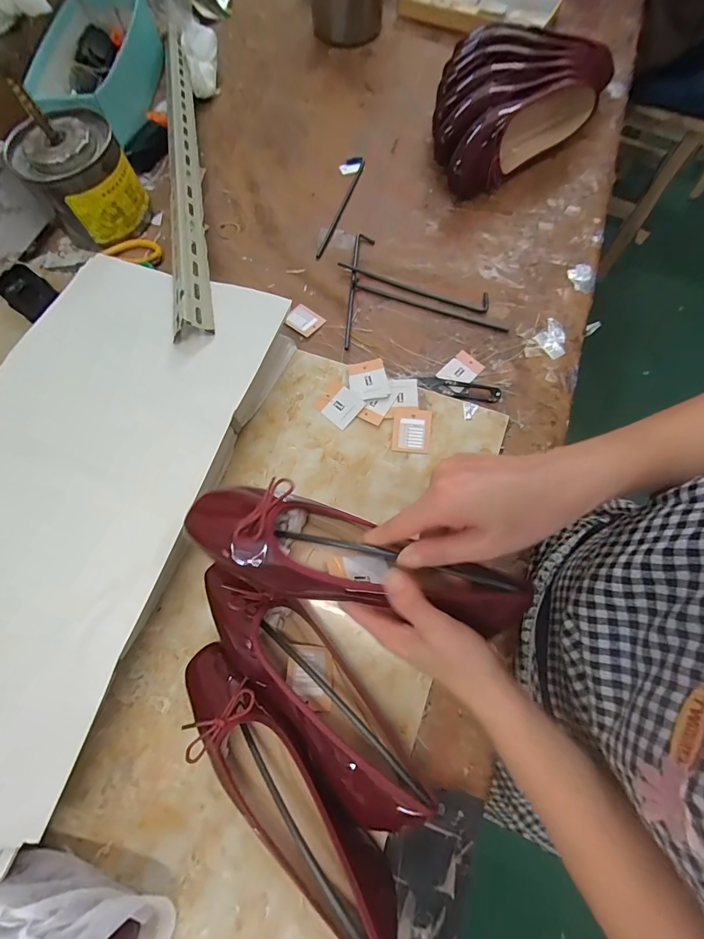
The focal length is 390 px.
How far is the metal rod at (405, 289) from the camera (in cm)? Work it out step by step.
Edges: (338, 266), (488, 297)
True span parallel to the image plane ~ 20.8 cm
Apparent span = sqrt((488 - 338)**2 + (297 - 266)**2) = 153 px
Distance = focal length * true span / apparent span = 390 * 20.8 / 153 = 53.0 cm
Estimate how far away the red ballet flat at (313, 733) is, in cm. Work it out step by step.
Edges: (209, 567), (401, 826)
True span parallel to the image plane ~ 29.0 cm
Apparent span = sqrt((401 - 209)**2 + (826 - 567)**2) = 322 px
Distance = focal length * true span / apparent span = 390 * 29.0 / 322 = 35.1 cm
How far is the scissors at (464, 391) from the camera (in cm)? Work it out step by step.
Edges: (417, 383), (501, 397)
True span parallel to the image plane ~ 10.3 cm
Apparent span = sqrt((501 - 417)**2 + (397 - 383)**2) = 85 px
Distance = focal length * true span / apparent span = 390 * 10.3 / 85 = 47.3 cm
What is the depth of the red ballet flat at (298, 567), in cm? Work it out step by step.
Edges: (195, 502), (506, 631)
True span parallel to the image plane ~ 25.3 cm
Apparent span = sqrt((506 - 195)**2 + (631 - 502)**2) = 337 px
Distance = focal length * true span / apparent span = 390 * 25.3 / 337 = 29.3 cm
